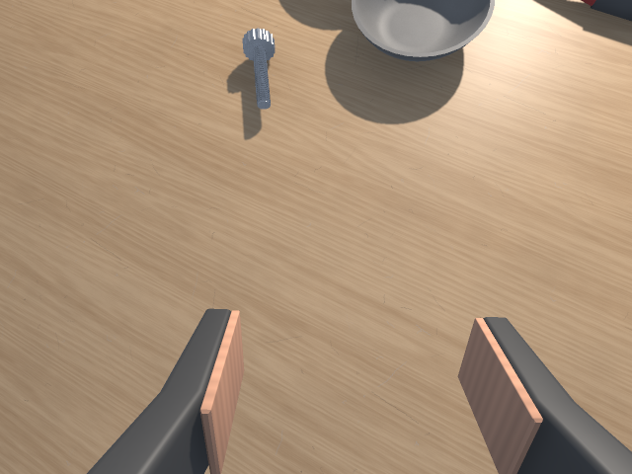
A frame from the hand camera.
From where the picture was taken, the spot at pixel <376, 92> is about 11 inches away.
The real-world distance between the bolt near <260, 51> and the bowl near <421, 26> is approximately 5 inches.
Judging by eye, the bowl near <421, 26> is 11 inches from the camera.
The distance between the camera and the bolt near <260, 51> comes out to 11 inches.
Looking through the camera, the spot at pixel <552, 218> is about 9 inches away.
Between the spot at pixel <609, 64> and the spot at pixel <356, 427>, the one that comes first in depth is the spot at pixel <356, 427>.
